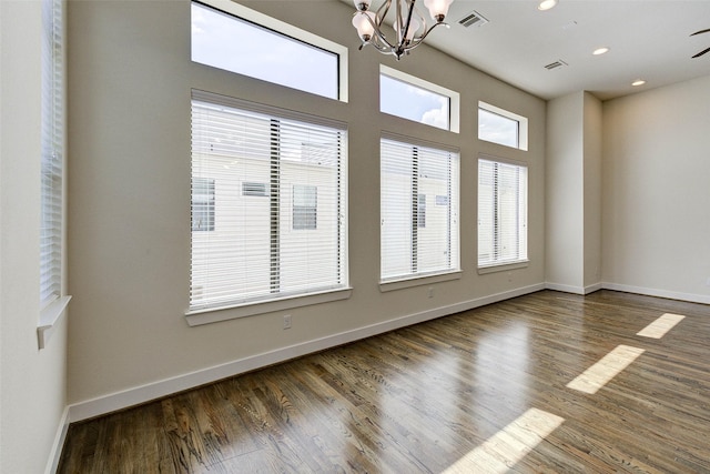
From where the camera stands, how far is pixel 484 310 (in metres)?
4.68

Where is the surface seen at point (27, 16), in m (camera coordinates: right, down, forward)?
(-1.28, -0.86, 1.24)

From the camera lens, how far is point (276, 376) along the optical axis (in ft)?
8.80

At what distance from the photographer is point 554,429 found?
1973 millimetres

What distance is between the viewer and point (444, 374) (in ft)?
8.88

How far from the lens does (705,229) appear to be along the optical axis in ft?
16.4

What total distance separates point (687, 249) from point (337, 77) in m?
6.15

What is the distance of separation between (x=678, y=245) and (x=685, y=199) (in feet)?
2.51

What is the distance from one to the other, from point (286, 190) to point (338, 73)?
1458 millimetres

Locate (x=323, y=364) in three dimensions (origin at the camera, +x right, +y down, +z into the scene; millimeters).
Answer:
(-289, 1166, 2908)

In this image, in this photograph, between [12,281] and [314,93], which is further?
[314,93]

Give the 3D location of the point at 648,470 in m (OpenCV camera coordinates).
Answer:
(1.52, 1.20, 1.64)

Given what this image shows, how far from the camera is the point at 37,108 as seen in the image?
1399 millimetres

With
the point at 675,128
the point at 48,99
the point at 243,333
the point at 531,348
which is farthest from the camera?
the point at 675,128

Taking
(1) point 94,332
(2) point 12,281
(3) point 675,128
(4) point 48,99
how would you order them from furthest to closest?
1. (3) point 675,128
2. (1) point 94,332
3. (4) point 48,99
4. (2) point 12,281

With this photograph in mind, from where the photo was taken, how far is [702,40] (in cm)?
390

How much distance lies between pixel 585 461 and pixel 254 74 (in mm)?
3573

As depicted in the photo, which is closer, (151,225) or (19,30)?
(19,30)

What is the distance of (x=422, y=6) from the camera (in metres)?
3.27

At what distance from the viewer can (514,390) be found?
2.45 m

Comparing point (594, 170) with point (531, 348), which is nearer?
point (531, 348)

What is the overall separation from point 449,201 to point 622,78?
354 centimetres

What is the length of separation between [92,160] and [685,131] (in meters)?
7.81
